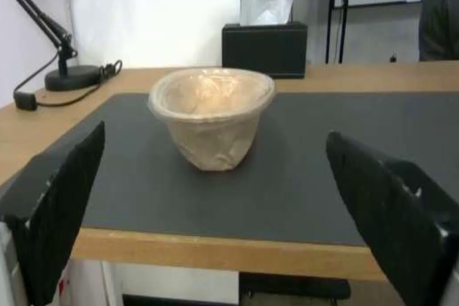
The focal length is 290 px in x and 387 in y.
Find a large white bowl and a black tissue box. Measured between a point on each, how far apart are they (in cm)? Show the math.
Large white bowl: pixel (215, 127), depth ≈ 27.7 cm
Black tissue box: pixel (270, 50), depth ≈ 68.0 cm
Difference across the image ≈ 22.2 cm
Depth difference = 68.0 - 27.7 = 40.3 cm
Distance = √(difference across the image² + depth difference²) = √(22.2² + 40.3²) = 46.0 cm
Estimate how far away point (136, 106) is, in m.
0.569
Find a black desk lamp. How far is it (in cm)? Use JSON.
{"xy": [67, 78], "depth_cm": 70.9}
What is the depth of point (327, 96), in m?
0.549
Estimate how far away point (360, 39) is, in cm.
273.1
